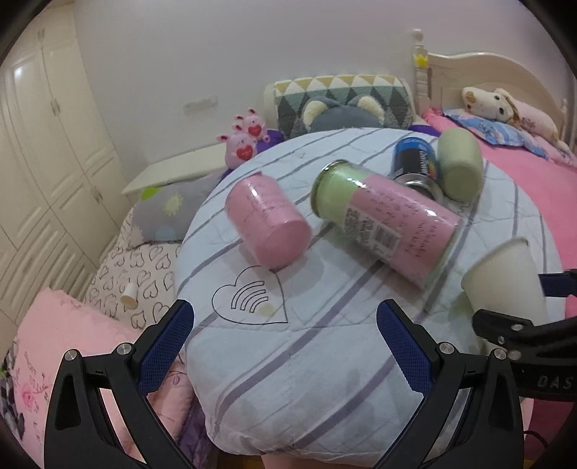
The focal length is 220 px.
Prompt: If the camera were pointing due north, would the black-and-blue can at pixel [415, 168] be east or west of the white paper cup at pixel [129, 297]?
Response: east

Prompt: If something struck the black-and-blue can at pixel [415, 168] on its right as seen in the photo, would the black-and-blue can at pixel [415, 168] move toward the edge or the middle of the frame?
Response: the middle

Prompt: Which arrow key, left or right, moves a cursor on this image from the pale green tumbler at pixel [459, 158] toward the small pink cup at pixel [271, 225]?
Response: left

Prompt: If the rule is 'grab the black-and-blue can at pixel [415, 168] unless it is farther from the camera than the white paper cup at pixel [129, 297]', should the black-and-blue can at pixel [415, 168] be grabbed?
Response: yes

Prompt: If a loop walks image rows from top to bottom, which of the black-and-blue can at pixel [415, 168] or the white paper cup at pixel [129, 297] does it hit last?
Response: the white paper cup

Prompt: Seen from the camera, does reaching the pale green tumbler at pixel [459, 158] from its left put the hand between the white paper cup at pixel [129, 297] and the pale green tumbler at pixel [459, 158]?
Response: yes

